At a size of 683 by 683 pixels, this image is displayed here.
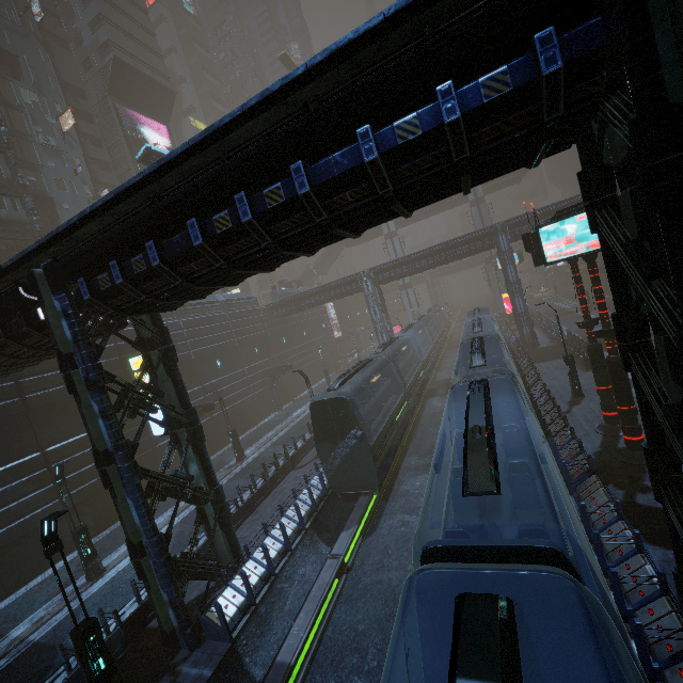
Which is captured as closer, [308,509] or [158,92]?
[308,509]

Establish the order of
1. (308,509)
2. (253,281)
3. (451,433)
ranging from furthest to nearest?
(253,281) > (451,433) > (308,509)

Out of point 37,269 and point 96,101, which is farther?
point 96,101

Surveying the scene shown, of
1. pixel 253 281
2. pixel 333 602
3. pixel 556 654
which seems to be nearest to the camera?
pixel 556 654

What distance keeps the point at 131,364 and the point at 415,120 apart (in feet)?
41.3

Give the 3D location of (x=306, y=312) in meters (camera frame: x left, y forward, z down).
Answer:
(5.19, 51.06, -4.39)

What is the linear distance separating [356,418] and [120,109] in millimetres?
96235

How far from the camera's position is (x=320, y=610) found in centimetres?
1092

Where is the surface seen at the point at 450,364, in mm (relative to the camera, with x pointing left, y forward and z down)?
(-12923, 40344, 2711)

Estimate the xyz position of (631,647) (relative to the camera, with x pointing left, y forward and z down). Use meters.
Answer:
(-6.00, 7.07, 6.33)

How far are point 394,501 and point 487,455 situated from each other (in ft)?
38.8

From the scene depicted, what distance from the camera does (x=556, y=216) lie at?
1246 cm

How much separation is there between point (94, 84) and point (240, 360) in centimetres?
3963

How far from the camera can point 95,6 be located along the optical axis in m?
39.9

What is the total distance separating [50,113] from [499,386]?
168ft

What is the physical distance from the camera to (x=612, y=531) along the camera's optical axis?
9.30m

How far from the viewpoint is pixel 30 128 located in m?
34.2

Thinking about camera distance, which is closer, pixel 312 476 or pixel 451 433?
pixel 312 476

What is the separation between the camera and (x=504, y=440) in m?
8.88

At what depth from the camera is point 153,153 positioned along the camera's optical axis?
26.1 m

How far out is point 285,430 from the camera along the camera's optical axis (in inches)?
1183

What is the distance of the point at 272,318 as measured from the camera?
138 ft

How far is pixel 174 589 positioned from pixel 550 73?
14569 mm
